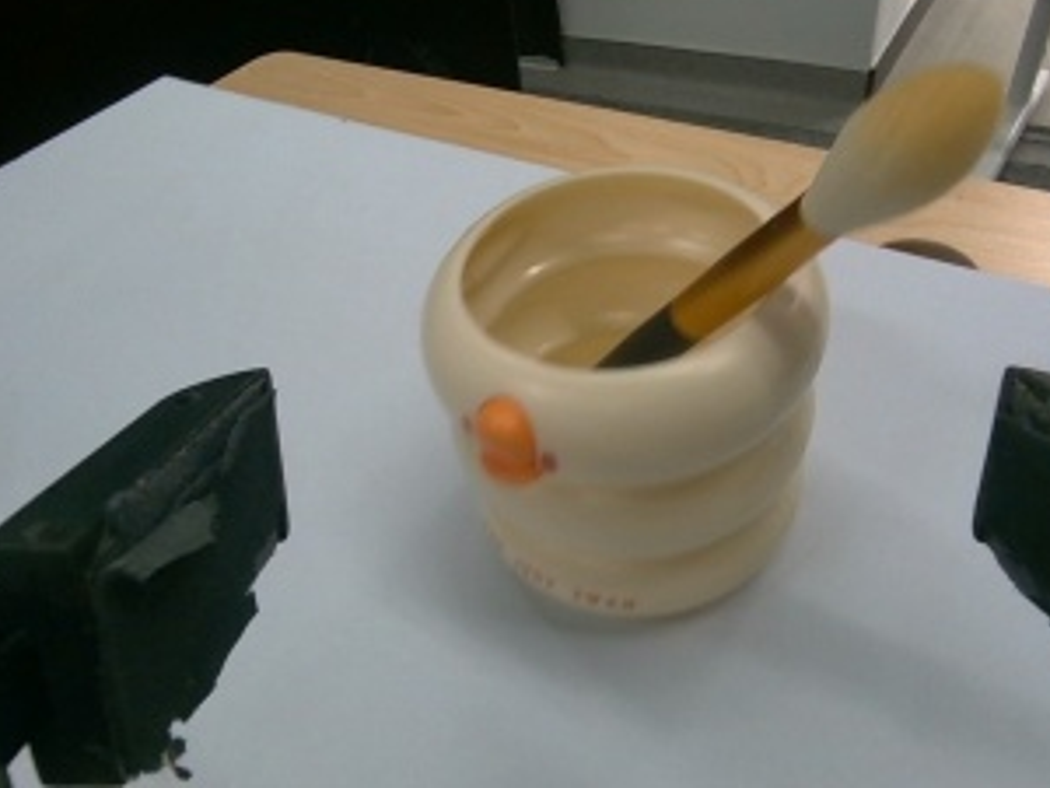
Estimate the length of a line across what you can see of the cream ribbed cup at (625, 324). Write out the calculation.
True span ~ 12.6 cm
Edges: (578, 608), (651, 169)
Span in pixels = sqrt((651 - 578)**2 + (608 - 169)**2) = 445 px
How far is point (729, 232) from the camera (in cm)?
21.3
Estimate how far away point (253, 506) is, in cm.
8.1
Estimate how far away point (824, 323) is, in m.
0.177
